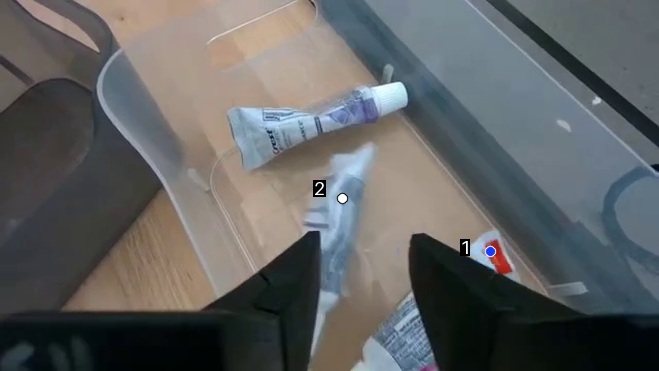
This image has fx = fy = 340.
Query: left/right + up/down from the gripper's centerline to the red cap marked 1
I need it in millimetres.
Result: right by 63 mm / down by 25 mm
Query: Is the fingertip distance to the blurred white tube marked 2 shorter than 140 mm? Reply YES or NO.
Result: YES
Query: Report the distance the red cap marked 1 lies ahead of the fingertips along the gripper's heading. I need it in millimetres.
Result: 37 mm
